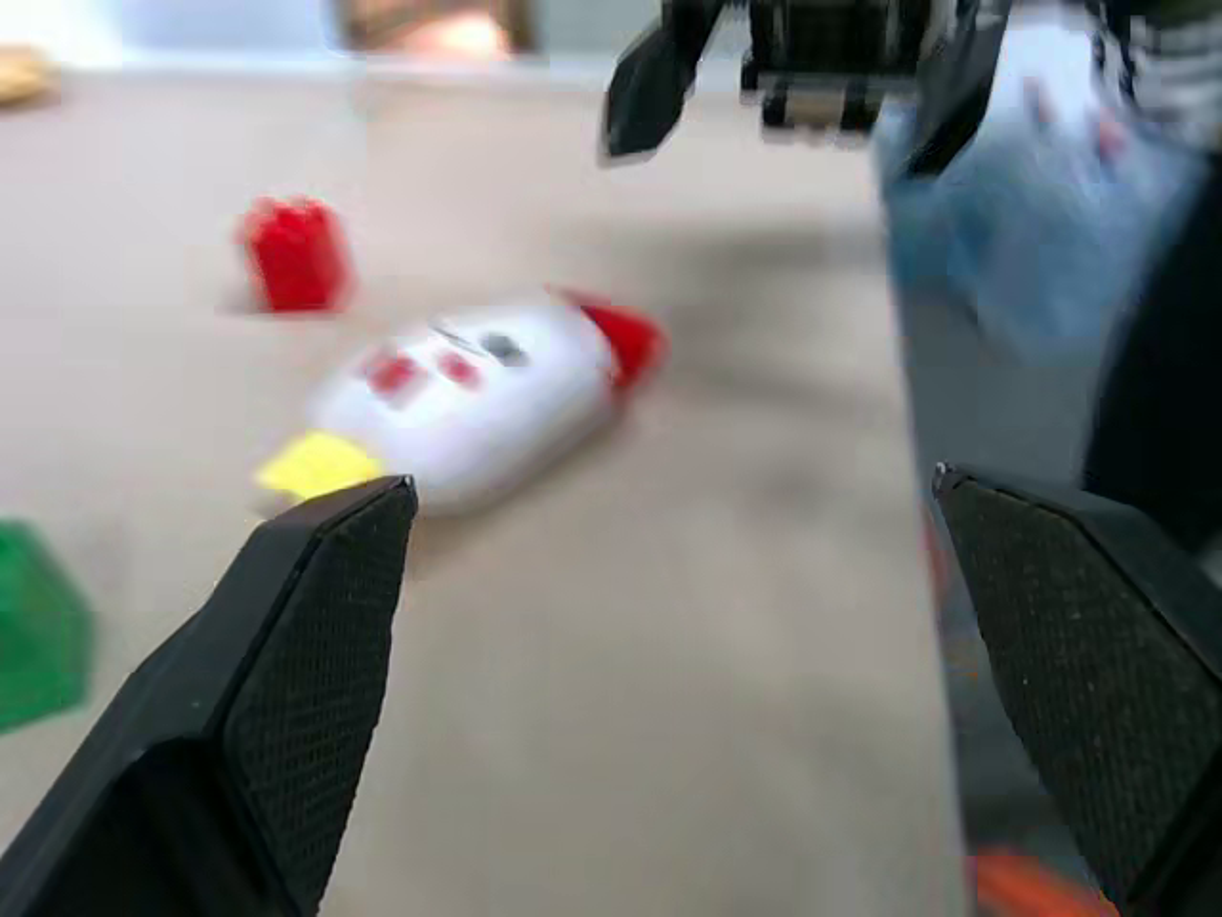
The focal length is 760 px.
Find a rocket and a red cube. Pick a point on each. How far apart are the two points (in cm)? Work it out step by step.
Rocket: at (466, 390), depth ≈ 21.2 cm
Red cube: at (296, 253), depth ≈ 30.7 cm
Difference across the image ≈ 11.0 cm
Depth difference = 30.7 - 21.2 = 9.5 cm
Distance = √(difference across the image² + depth difference²) = √(11.0² + 9.5²) = 14.5 cm
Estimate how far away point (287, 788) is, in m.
0.063
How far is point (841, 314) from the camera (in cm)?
30.4
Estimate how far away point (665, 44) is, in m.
0.220
